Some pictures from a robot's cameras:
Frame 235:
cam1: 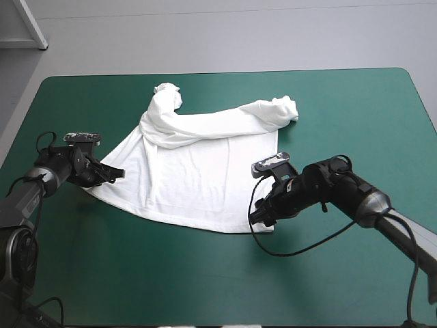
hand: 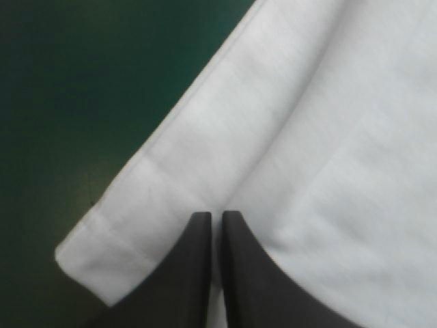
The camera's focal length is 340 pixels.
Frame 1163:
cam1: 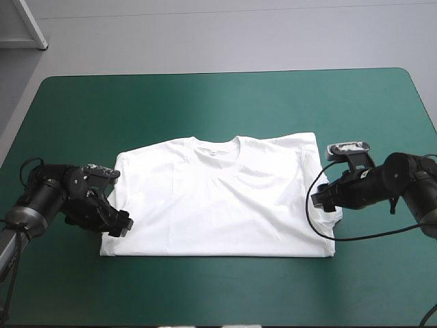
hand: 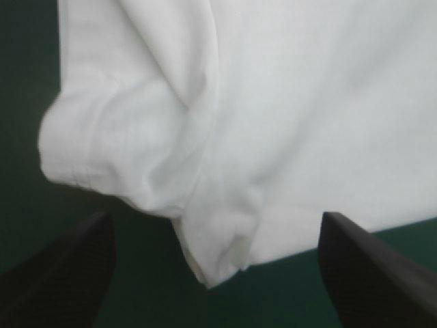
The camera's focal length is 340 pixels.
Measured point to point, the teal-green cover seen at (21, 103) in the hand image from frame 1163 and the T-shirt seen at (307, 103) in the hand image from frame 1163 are 13.3 cm apart.
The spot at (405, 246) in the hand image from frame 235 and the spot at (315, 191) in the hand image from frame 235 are 3.6 cm apart.
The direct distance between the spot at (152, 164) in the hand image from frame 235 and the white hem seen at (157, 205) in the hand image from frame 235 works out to 1.5 cm.
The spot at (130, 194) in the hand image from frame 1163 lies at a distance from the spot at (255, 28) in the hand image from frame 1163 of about 9.7 cm.
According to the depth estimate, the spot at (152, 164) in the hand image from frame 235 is 12.6 cm from the camera.
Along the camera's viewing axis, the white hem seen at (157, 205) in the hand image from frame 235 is 12.3 cm out.
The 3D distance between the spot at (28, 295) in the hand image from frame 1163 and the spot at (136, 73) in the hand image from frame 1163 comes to 10.8 cm.
